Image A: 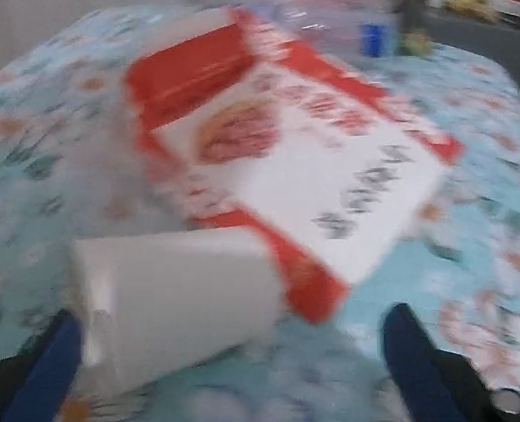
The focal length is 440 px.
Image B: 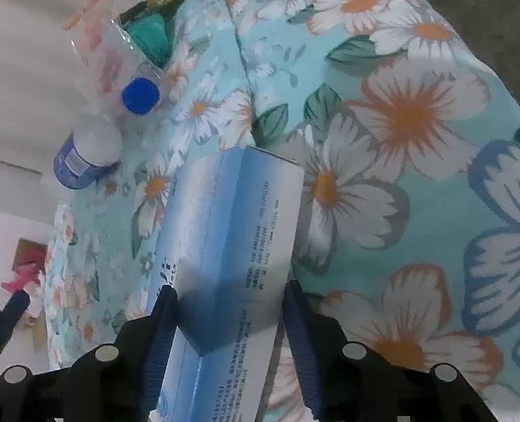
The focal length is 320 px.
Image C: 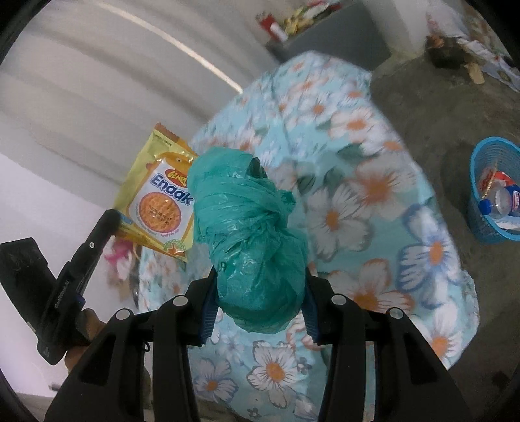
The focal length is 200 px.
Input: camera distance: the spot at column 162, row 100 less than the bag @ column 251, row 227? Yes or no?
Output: No.
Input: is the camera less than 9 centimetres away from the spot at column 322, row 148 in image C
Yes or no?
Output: No.
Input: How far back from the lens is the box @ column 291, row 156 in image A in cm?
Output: Roughly 27.9 centimetres.
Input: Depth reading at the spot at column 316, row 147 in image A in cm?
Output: Around 28.0 centimetres.
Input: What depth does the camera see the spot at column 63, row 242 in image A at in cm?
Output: Close to 25.3 centimetres.
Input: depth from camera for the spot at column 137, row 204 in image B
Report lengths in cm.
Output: That's 25.1 centimetres.
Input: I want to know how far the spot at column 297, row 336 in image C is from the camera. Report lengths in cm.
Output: Maybe 14.6 centimetres.
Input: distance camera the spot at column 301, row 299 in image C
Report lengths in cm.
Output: About 9.1 centimetres from the camera.
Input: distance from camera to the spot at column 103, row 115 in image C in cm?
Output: It's about 86.7 centimetres away.
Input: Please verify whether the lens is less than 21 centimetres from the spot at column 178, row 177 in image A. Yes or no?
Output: No.
